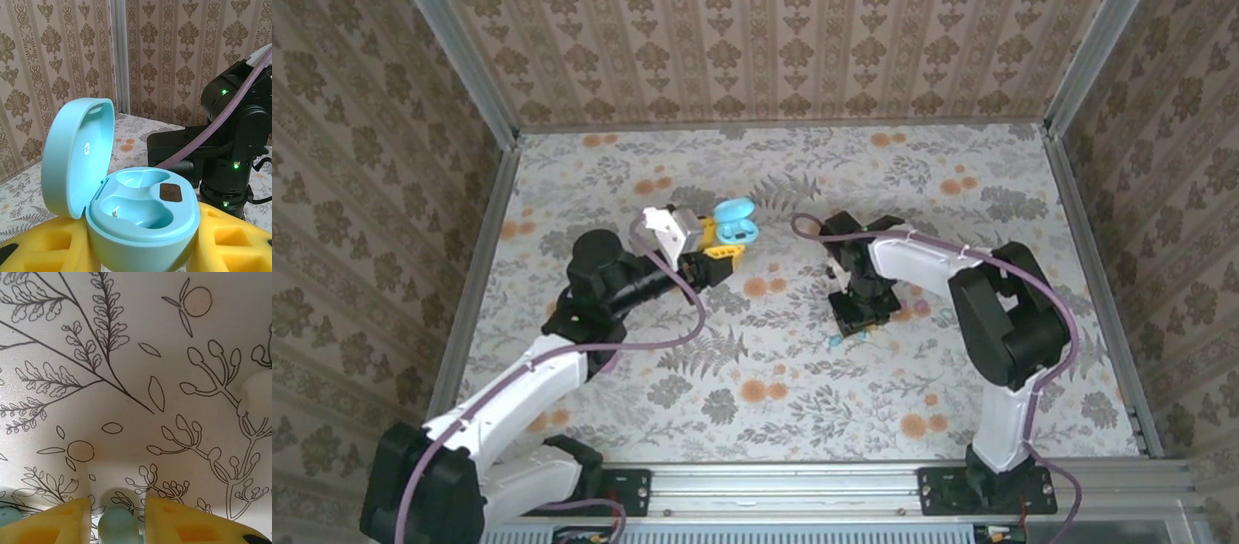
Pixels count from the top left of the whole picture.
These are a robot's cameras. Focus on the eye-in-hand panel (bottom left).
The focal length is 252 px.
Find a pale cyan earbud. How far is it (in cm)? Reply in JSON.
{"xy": [119, 542], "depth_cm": 8.8}
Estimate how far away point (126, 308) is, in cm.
6.1
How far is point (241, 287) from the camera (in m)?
0.058
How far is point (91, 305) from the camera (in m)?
0.061
